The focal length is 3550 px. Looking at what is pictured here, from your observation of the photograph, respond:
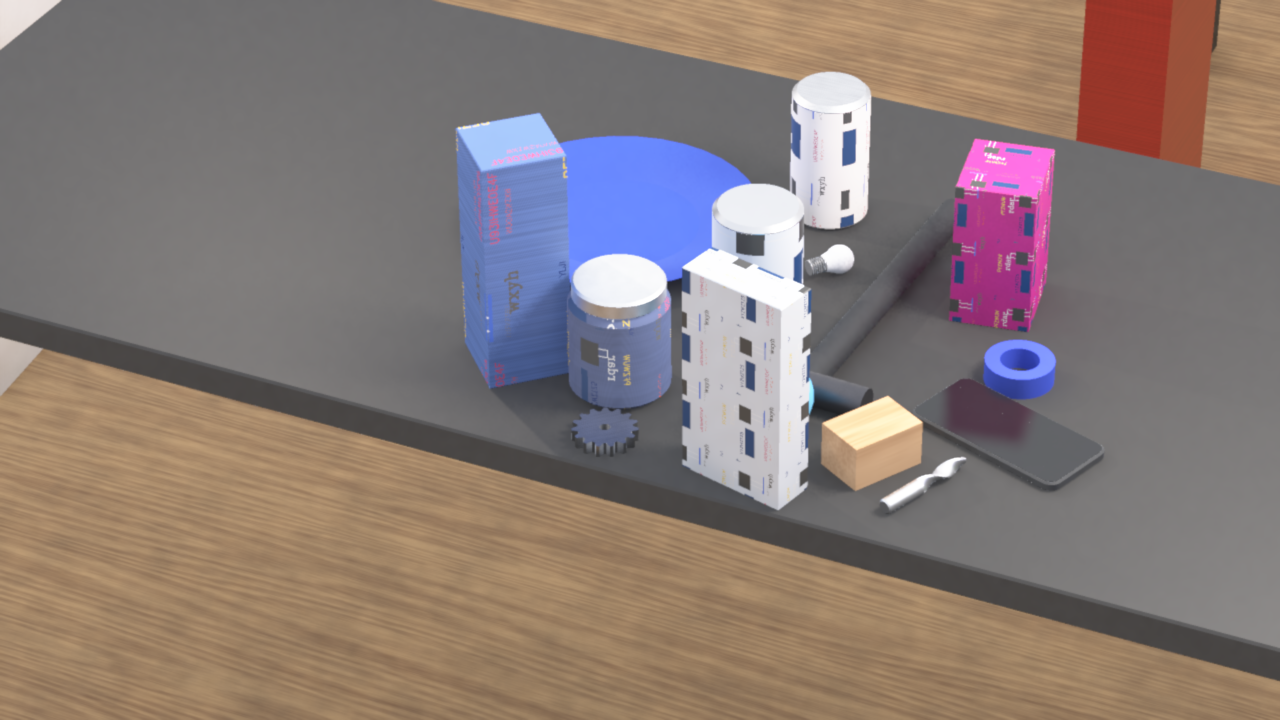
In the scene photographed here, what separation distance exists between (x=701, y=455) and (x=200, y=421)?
53.82 inches

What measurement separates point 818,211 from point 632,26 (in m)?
1.751

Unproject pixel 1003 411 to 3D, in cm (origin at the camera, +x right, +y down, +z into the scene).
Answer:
(28.5, 4.0, 278.4)

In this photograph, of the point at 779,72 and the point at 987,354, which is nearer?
the point at 987,354

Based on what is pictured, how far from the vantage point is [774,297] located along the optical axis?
102.47 inches

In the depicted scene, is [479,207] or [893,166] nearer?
[479,207]

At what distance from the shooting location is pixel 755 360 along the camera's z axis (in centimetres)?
263.2

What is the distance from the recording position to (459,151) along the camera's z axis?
277.3 cm

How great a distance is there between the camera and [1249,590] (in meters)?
2.607

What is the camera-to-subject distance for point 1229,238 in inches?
118.31

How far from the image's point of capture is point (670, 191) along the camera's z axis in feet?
10.067

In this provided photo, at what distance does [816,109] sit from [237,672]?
1.008 metres

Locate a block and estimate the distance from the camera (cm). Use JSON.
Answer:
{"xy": [871, 443], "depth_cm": 269.7}

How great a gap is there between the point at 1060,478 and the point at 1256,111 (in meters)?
1.914

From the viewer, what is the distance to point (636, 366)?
2.777 metres

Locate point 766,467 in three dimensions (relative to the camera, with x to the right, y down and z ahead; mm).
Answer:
(95, 81, 2678)

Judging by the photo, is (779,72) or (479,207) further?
(779,72)

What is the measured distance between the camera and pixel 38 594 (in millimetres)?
3720
